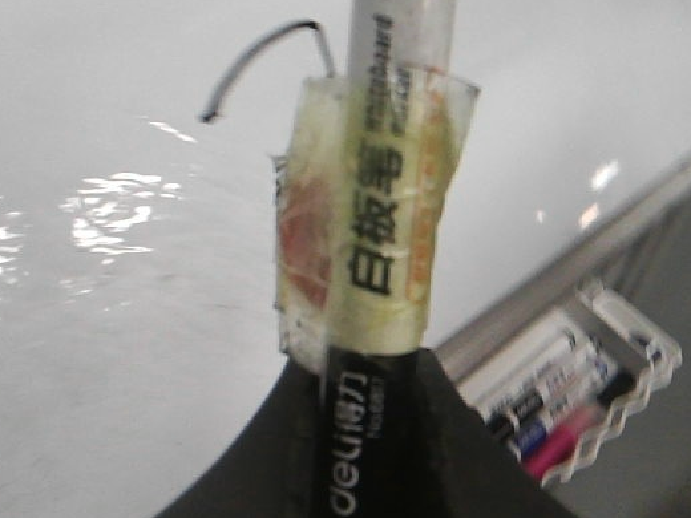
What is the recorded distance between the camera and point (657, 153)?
37.1cm

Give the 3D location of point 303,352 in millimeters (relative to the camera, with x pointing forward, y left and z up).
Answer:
(113, 7, -16)

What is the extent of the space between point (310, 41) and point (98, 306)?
4.93 inches

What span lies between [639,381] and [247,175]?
391 mm

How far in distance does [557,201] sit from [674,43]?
0.136 m

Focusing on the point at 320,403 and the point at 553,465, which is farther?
the point at 553,465

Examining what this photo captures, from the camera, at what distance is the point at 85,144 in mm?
213

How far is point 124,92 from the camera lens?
218 millimetres

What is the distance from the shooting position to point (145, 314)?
0.228m

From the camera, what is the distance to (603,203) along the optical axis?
0.350 meters

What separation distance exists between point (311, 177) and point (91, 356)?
141 mm

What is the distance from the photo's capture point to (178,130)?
229mm

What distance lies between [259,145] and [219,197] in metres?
0.025

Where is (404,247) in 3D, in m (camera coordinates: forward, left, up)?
(0.102, -0.009, 0.002)

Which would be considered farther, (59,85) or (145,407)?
(145,407)

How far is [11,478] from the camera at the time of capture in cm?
21.1

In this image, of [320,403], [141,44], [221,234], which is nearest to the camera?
[320,403]

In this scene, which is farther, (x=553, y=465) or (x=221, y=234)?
(x=553, y=465)

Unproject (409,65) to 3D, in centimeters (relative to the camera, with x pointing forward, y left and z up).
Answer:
(10.2, -1.0, 3.1)

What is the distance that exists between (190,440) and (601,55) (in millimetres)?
278

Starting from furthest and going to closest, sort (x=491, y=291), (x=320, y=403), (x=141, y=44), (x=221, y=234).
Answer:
(x=491, y=291)
(x=221, y=234)
(x=141, y=44)
(x=320, y=403)

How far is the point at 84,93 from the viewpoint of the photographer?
211 millimetres

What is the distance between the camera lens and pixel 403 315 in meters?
0.103
